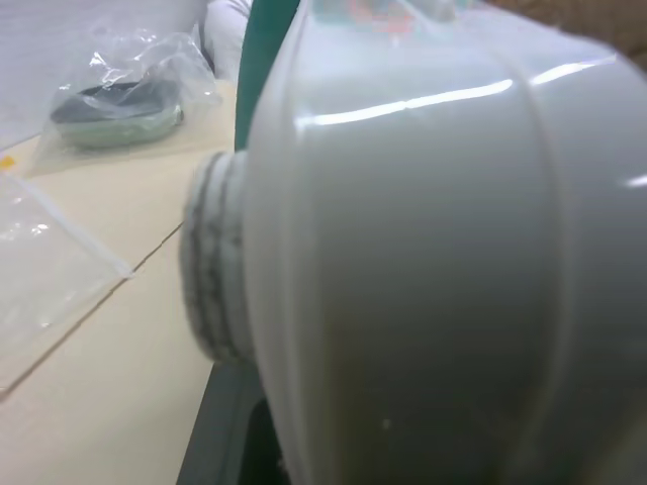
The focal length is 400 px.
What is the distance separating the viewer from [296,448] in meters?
0.078

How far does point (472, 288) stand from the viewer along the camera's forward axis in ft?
0.244

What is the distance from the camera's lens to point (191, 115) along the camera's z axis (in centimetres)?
55.7

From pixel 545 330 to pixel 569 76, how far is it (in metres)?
0.067

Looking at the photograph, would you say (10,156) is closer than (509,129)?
No

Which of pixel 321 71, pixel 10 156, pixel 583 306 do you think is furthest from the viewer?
pixel 10 156

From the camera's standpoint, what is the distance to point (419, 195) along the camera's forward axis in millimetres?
80

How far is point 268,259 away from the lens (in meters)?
0.079

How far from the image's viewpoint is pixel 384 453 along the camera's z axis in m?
0.077

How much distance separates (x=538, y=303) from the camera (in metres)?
0.074

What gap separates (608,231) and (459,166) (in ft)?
0.101

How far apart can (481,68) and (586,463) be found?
91 mm

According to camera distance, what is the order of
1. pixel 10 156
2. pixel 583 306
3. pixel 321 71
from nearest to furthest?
1. pixel 583 306
2. pixel 321 71
3. pixel 10 156

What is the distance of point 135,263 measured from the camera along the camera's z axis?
382 mm

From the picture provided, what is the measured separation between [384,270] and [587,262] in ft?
0.128

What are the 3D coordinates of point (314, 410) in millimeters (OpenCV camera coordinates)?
(-2, 32, 76)

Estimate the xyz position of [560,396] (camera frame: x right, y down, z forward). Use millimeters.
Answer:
(44, 28, 73)

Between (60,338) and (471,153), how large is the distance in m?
0.349

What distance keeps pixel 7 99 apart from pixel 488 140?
0.707 m

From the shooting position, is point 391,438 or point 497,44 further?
point 497,44

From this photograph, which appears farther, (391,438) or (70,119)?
(70,119)

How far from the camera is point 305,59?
0.107 metres

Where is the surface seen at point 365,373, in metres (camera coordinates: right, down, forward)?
(0.008, 0.024, 0.075)
